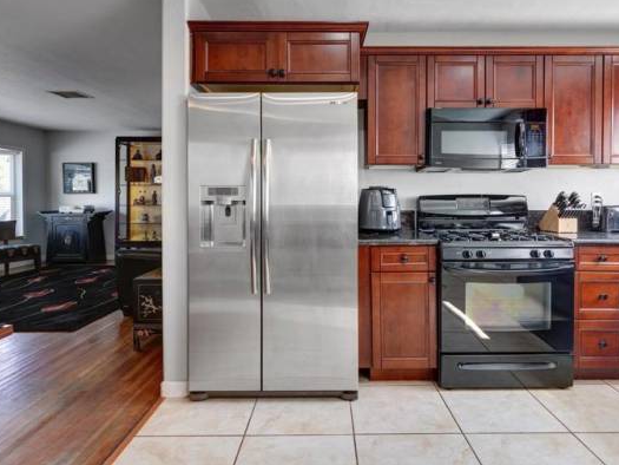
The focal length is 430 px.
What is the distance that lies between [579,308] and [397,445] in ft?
4.81

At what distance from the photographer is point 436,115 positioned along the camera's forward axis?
284 centimetres

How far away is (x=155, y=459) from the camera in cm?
213

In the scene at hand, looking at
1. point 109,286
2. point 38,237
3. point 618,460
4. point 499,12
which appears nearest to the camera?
point 618,460

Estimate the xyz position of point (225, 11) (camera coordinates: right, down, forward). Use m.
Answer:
(-0.57, -1.54, 3.02)

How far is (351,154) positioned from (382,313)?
101 centimetres

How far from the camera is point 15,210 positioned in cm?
796

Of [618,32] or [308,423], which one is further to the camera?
[618,32]

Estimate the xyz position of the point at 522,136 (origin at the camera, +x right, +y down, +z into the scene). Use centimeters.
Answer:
(147, -66, 279)

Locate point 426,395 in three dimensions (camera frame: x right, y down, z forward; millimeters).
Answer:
(711, 980, 2571)

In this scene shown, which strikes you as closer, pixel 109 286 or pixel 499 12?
pixel 499 12

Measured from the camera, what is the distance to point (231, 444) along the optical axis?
2213 mm

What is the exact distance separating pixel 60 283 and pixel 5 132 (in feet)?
9.82

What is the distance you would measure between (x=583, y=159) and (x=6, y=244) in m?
8.24

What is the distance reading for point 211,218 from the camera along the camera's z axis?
2614 mm

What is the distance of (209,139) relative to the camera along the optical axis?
2.58m

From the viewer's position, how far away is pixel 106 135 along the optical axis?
837 cm

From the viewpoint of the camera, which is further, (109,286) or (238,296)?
(109,286)

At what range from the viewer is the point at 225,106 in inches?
101

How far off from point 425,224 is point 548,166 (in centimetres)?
97

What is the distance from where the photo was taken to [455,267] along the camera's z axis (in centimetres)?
259

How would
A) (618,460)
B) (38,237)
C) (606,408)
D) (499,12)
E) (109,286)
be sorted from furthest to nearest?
(38,237), (109,286), (499,12), (606,408), (618,460)

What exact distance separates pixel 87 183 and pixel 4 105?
221 centimetres
